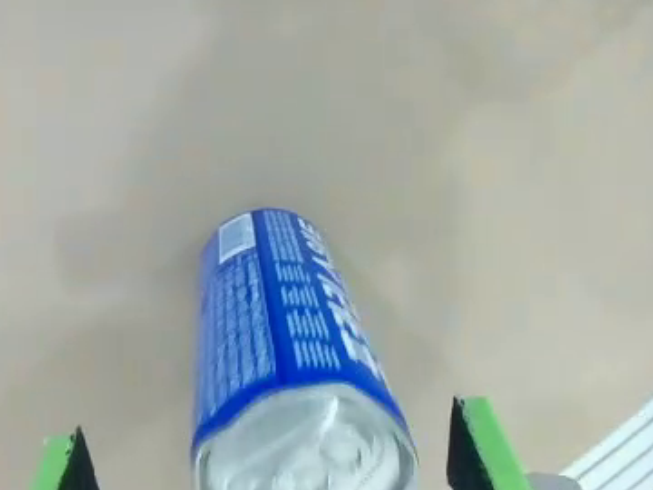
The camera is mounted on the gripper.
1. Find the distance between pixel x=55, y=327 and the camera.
approximately 0.254 m
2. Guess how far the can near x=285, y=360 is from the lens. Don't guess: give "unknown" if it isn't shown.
approximately 0.143 m
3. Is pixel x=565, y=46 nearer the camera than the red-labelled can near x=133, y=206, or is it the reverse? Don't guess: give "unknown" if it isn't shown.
unknown
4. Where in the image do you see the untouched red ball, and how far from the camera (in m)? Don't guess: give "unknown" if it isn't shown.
unknown
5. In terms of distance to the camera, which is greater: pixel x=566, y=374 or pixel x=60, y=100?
pixel x=566, y=374
